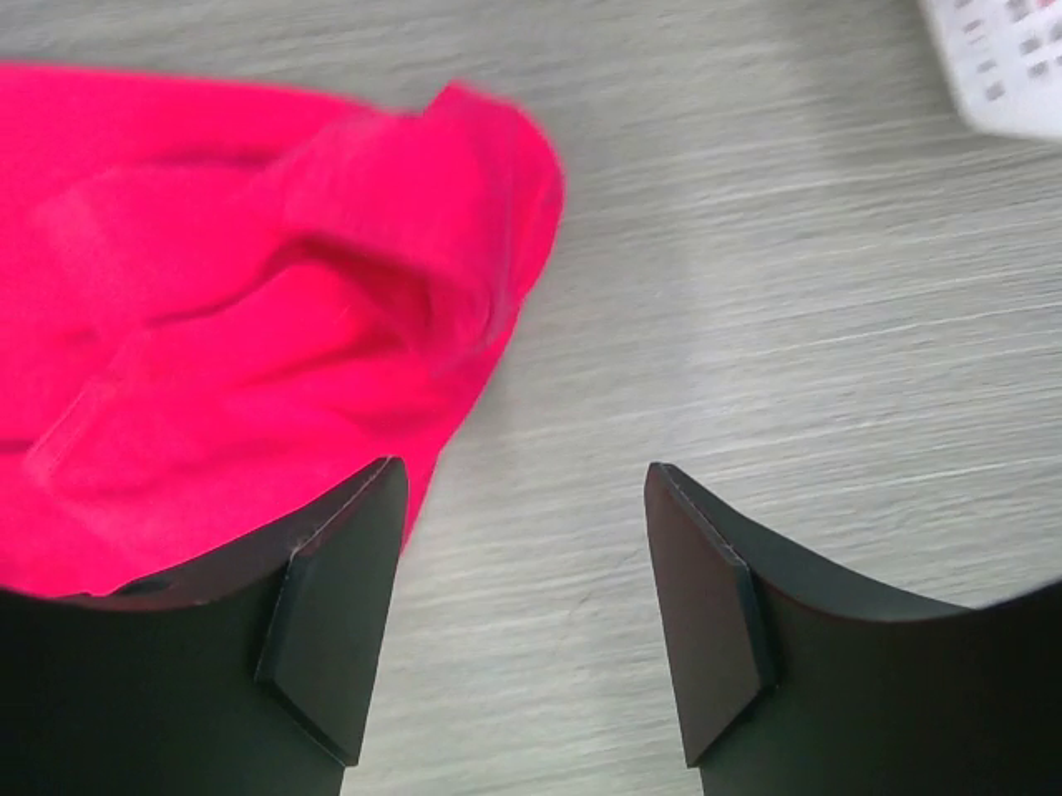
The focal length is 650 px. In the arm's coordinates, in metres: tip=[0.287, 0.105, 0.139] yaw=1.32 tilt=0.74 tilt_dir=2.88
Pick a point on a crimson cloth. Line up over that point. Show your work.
Crimson cloth: at (263, 286)
Going straight down, the gripper lands at: (522, 399)
Gap right in the image: about -0.098 m
Gap up in the image: about 0.045 m
Image right, in the arm's axes = (cos(yaw), sin(yaw)) = (cos(1.32), sin(1.32)) = (0.248, 0.969)
Image up, in the arm's axes = (-sin(yaw), cos(yaw)) = (-0.969, 0.248)
Move = gap right * image right + gap up * image up = -0.098 * (0.248, 0.969) + 0.045 * (-0.969, 0.248) = (-0.068, -0.084) m
New position = tip + move = (0.287, 0.105) + (-0.068, -0.084) = (0.219, 0.021) m
Length of the move = sqrt((-0.068)^2 + (-0.084)^2) = 0.108 m
Lined up to begin with (within 0.02 m)? 0.108 >= 0.02, so no
